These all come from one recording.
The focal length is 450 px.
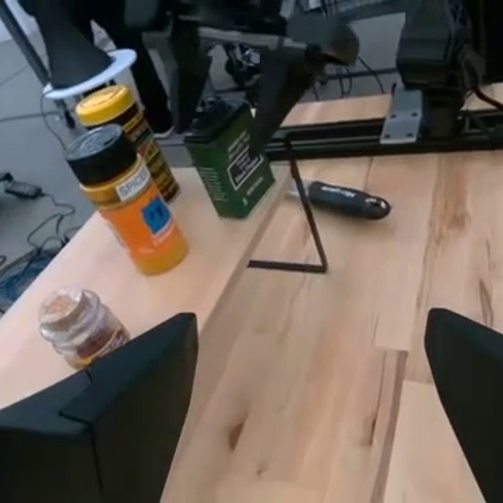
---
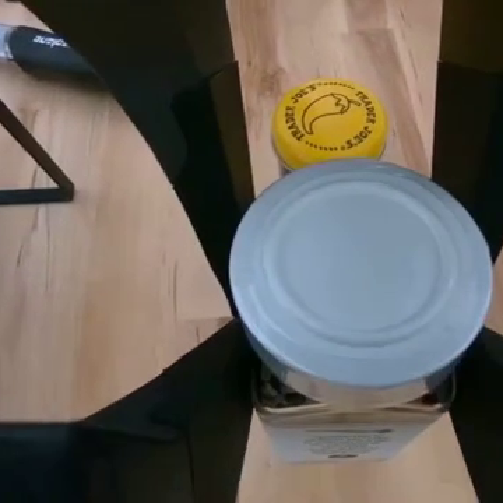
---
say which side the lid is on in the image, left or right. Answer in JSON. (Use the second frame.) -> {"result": "right"}
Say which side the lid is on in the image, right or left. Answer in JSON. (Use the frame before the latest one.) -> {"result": "left"}
